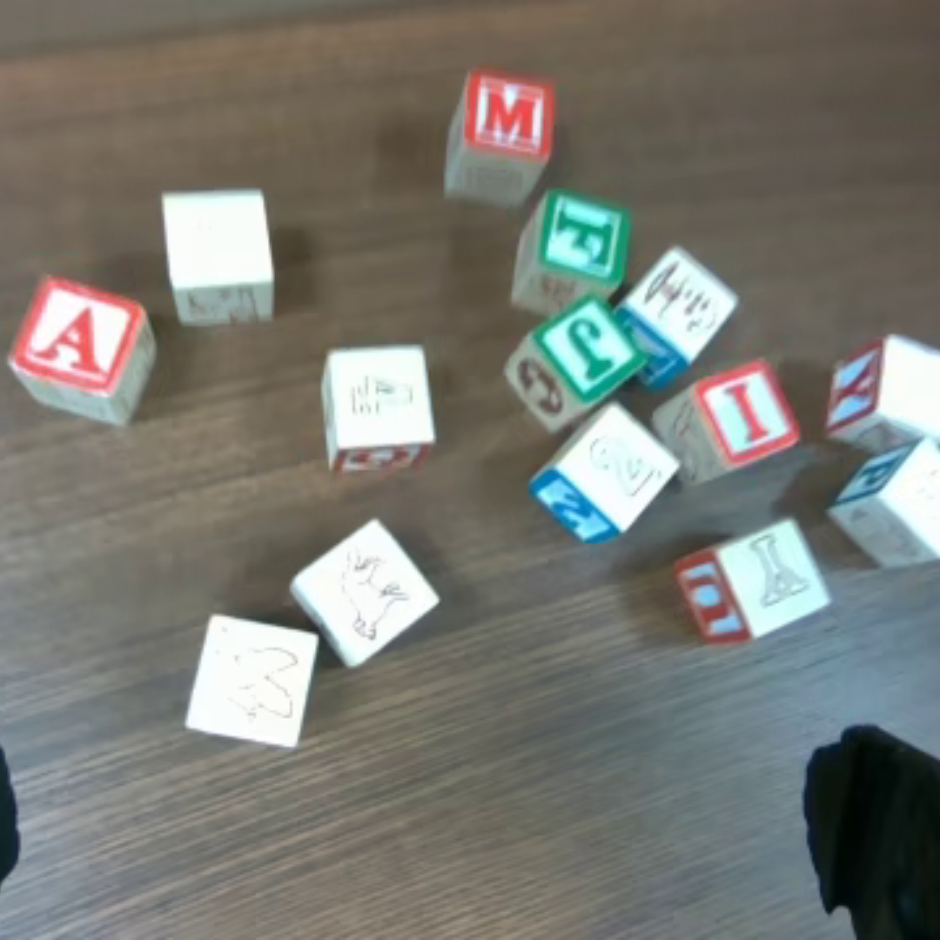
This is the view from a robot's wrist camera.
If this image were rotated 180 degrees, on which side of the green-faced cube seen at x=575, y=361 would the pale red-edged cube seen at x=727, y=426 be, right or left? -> left
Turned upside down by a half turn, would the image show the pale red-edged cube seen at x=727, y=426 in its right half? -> no
